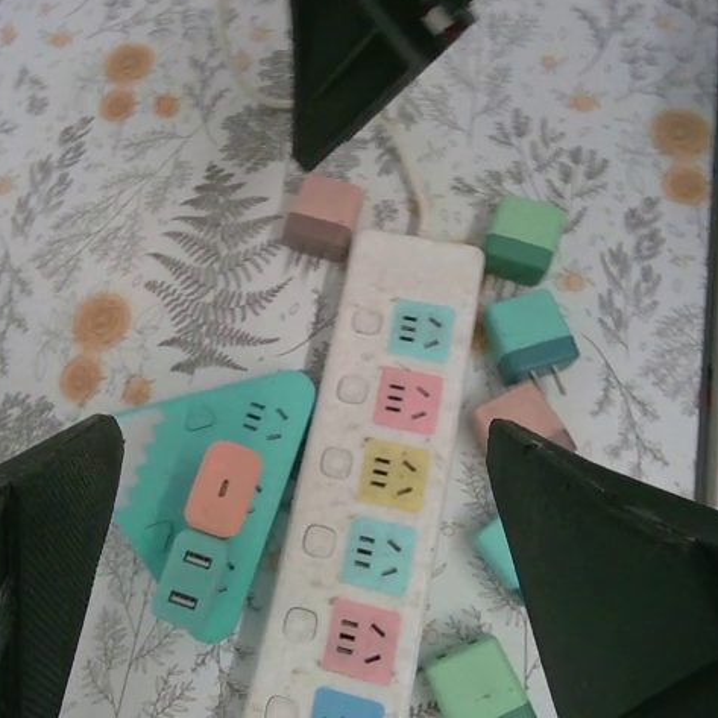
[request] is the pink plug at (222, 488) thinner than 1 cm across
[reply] no
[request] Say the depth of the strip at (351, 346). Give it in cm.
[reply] 34.2 cm
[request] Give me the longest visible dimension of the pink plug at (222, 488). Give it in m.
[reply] 0.042 m
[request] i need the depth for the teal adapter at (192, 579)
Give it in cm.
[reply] 26.4 cm
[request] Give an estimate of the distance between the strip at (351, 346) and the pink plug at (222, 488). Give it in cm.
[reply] 11.4 cm
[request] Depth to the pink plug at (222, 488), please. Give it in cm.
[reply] 27.8 cm
